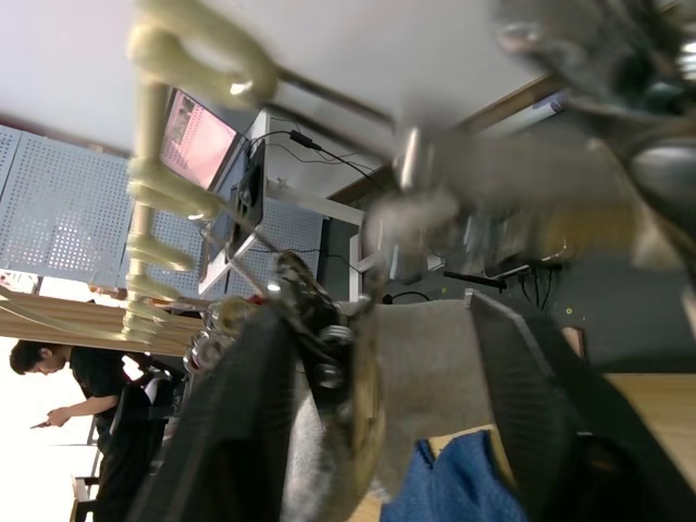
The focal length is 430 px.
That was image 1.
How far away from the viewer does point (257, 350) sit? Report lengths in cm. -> 7.7 cm
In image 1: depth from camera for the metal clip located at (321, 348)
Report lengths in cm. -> 9.2 cm
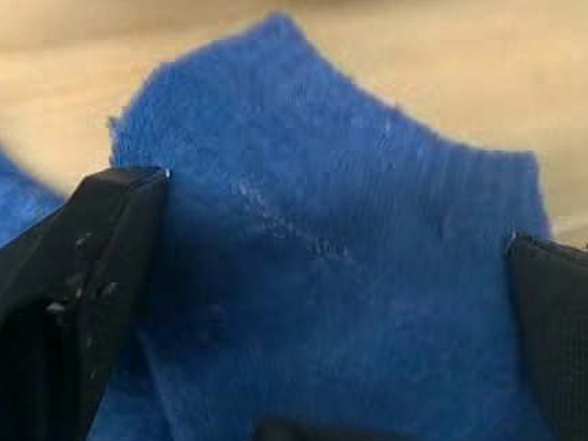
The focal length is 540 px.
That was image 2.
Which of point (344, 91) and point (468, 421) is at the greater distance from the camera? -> Point (344, 91)
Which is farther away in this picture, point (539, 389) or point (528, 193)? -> Point (528, 193)
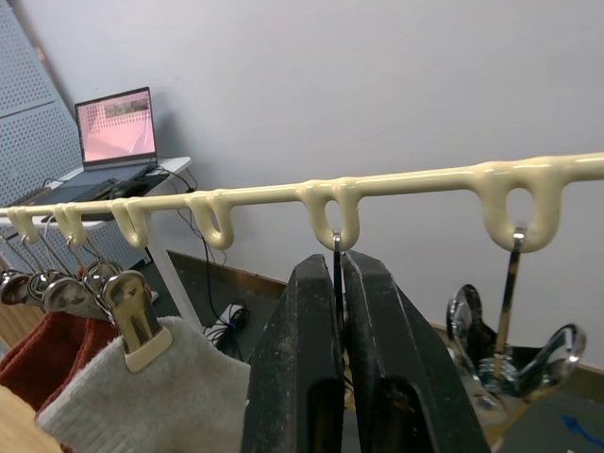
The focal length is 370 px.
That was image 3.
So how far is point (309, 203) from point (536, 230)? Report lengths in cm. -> 5.9 cm
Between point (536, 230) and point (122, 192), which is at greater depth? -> Point (122, 192)
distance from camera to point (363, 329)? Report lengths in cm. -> 6.9 cm
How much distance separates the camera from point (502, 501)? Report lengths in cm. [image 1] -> 29.6 cm
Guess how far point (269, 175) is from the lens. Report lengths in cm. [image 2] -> 10.5 cm
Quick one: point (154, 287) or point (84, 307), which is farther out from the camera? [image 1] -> Point (84, 307)
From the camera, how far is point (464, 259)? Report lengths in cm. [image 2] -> 10.4 cm
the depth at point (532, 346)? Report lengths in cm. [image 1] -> 7.3 cm
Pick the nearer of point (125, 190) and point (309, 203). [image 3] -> Point (309, 203)
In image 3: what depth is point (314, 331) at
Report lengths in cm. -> 6.6 cm
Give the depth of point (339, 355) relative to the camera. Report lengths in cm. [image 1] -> 9.3 cm
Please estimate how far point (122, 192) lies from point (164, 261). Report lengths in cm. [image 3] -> 24.5 cm
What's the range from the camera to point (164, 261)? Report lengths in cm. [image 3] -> 105.1 cm
